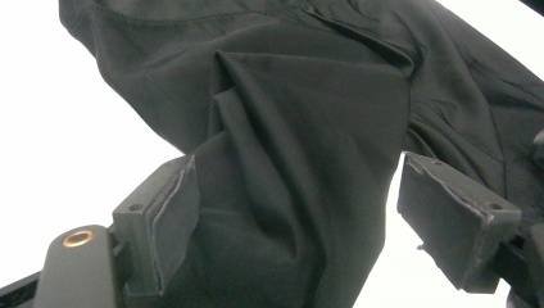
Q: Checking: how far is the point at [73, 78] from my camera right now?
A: The camera is 18.0 cm from the point at [73, 78].
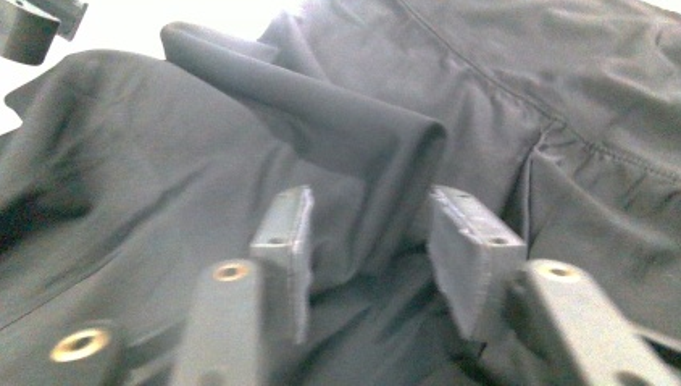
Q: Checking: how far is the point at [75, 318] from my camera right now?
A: The camera is 10.7 cm from the point at [75, 318].
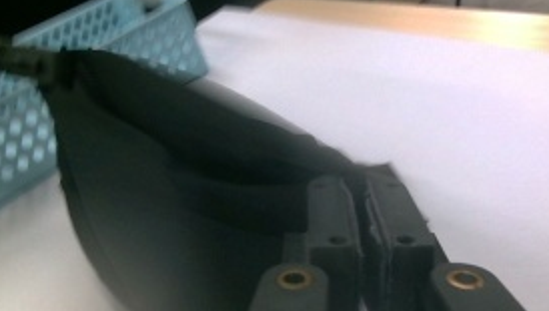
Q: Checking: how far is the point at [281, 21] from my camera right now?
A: The camera is 56.4 cm from the point at [281, 21].
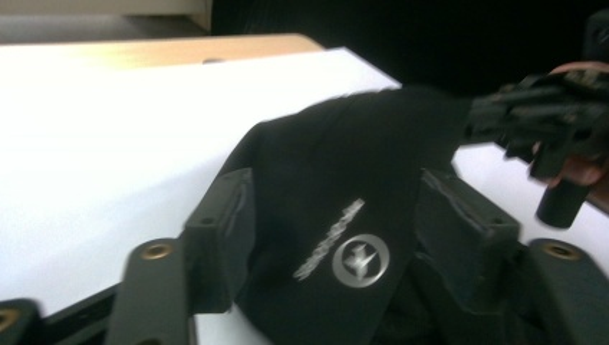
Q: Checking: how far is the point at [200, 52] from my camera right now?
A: The camera is 43.2 cm from the point at [200, 52].
